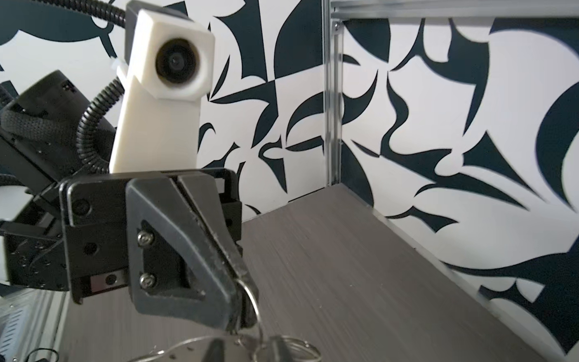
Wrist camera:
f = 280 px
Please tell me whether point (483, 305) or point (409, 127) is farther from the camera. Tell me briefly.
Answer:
That would be point (409, 127).
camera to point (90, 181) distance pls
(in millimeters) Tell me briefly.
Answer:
Approximately 117 mm.
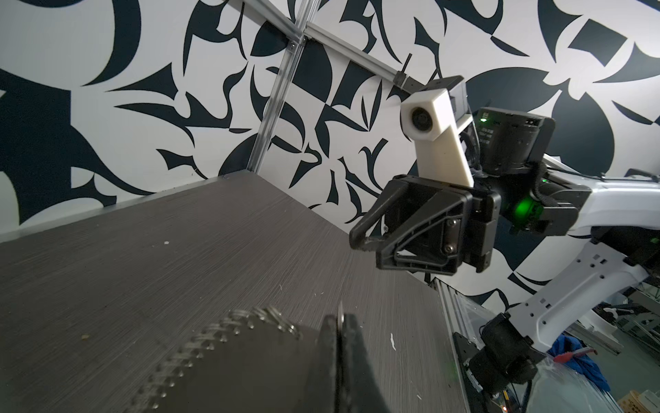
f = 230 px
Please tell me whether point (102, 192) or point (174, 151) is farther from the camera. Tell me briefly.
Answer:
That would be point (174, 151).
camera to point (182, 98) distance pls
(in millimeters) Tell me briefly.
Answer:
Approximately 468 mm.
